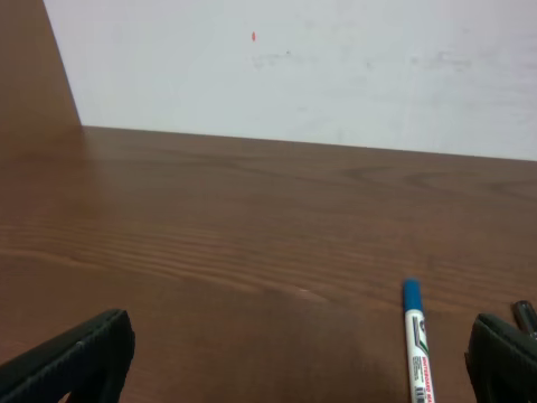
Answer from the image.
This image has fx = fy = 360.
If this photo were mirrored left-to-right, would the blue marker at (418, 352) appear on the right or left of the black marker at (525, 315)?
right
The blue marker at (418, 352) never gets reached by a sideways scan starting at the image centre if the scan goes which way, right or left?
left
